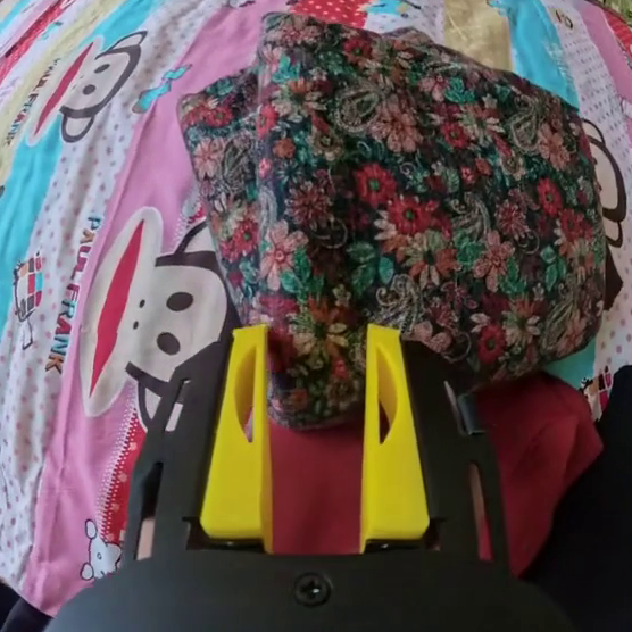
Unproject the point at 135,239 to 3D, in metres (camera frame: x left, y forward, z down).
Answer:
(0.179, 0.282, -0.079)

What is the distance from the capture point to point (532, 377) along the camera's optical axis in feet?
0.760

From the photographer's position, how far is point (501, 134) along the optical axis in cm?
18.9

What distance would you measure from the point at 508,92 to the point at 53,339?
1.582 ft

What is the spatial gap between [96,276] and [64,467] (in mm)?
207

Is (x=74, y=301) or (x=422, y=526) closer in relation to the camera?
(x=422, y=526)

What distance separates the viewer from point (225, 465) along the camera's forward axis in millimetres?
67

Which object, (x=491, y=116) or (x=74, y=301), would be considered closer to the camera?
(x=491, y=116)

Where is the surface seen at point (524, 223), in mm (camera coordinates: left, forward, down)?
(-146, 191, -67)

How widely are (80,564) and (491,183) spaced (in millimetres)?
512

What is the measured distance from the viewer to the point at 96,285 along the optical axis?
0.278m

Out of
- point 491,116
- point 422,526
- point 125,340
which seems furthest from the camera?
point 125,340

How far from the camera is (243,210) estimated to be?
213 mm

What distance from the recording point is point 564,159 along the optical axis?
193 millimetres

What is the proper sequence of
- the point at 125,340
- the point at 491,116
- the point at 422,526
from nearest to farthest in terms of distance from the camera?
the point at 422,526, the point at 491,116, the point at 125,340

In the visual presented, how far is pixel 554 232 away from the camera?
0.193 metres

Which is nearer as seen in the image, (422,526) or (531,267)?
(422,526)

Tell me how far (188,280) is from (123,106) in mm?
264

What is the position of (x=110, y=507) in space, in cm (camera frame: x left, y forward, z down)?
(19.6, 22.7, 17.9)

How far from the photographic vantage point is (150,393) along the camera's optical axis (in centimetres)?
25.4

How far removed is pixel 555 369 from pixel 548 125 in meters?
0.208

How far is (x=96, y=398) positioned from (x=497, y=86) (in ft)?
1.448

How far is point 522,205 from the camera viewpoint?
0.626ft
